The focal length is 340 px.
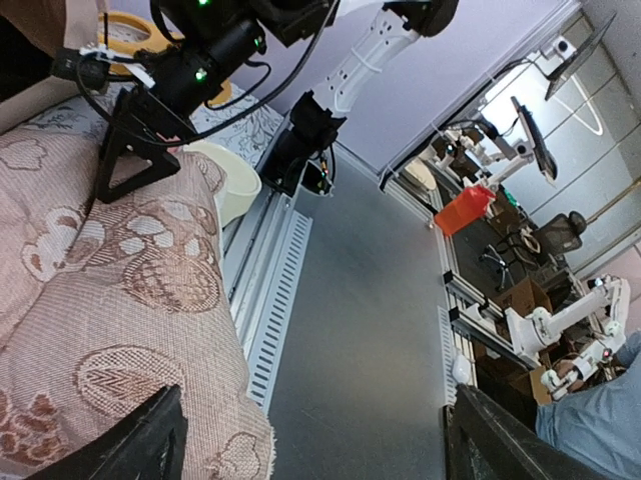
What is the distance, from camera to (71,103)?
15.64 inches

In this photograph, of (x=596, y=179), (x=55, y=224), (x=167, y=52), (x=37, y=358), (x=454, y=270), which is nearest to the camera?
(x=37, y=358)

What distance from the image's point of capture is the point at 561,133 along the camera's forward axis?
3301mm

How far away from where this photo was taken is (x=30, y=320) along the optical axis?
16.8cm

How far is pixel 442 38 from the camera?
2.059 feet

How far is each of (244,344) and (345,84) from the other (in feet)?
1.32

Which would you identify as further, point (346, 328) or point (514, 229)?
point (514, 229)

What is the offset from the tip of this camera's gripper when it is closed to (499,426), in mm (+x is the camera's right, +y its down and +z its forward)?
(44, -5, -27)

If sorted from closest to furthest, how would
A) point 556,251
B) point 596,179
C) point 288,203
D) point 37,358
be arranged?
1. point 37,358
2. point 288,203
3. point 556,251
4. point 596,179

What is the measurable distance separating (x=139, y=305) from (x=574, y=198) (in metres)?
4.96

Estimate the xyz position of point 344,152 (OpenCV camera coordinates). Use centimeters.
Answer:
(6.6, -20.6, 83.1)

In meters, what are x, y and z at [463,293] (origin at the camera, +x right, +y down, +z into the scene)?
(0.358, 0.143, 0.780)

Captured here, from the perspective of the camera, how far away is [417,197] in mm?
960

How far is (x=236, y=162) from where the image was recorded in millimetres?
478

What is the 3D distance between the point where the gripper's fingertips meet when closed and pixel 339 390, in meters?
0.36

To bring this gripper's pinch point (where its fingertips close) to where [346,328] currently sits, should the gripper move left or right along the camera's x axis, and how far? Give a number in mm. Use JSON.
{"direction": "right", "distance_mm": 42}

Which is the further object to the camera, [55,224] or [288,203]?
[288,203]

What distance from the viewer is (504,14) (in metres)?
0.56

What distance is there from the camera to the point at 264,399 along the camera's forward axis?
1.145 feet

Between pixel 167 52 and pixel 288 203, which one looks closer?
pixel 167 52

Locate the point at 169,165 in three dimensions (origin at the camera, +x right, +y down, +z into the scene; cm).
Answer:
(-11.9, -5.7, 25.5)

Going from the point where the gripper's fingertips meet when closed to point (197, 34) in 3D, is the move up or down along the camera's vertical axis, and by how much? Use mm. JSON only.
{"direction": "up", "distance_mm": 211}

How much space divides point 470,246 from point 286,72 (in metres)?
3.16

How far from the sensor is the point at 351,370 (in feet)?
1.47

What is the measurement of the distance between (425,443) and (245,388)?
364mm

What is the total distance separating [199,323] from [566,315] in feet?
2.96

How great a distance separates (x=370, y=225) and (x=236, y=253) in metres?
0.34
